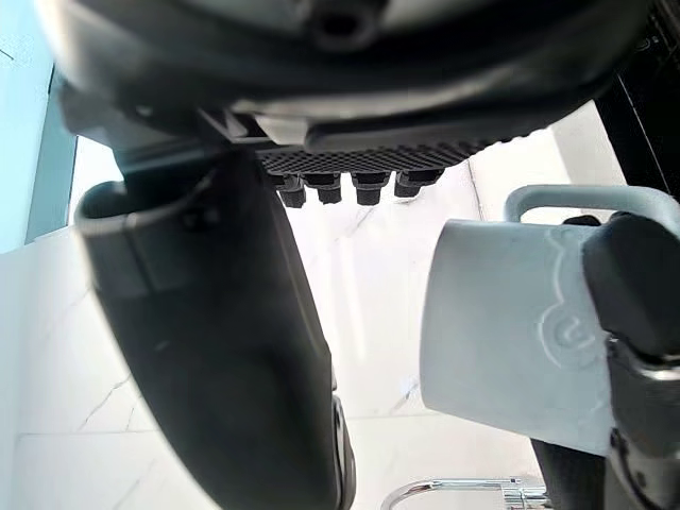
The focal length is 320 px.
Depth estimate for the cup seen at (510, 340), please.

Roughly 8.3 cm.

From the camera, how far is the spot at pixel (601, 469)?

Roughly 8.8 cm.

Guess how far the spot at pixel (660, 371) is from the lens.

Roughly 6.1 cm.

